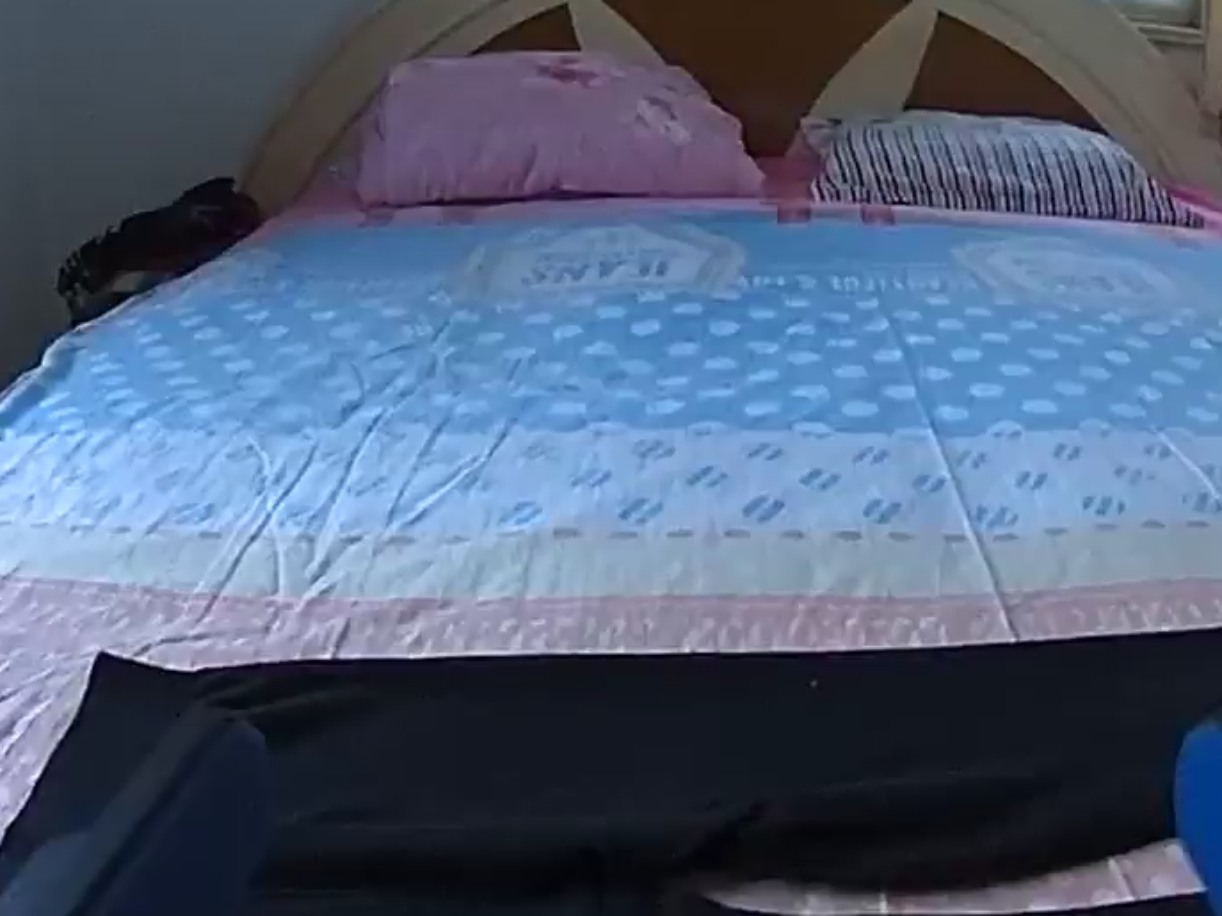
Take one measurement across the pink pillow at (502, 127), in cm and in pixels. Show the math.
Physical span: about 56.9 cm
Edges: (363, 131), (735, 121)
Span in the image = sqrt((735 - 363)^2 + (131 - 121)^2) = 372 px
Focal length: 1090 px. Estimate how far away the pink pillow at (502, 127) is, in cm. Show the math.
Depth = focal length * physical span / span in the image = 1090 * 56.9 / 372 = 166.7 cm
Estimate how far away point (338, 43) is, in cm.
187.3
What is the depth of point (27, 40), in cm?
178.7
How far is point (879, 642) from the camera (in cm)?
53.9
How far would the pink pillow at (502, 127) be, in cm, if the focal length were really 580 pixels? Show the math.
Depth = focal length * physical span / span in the image = 580 * 56.9 / 372 = 88.7 cm
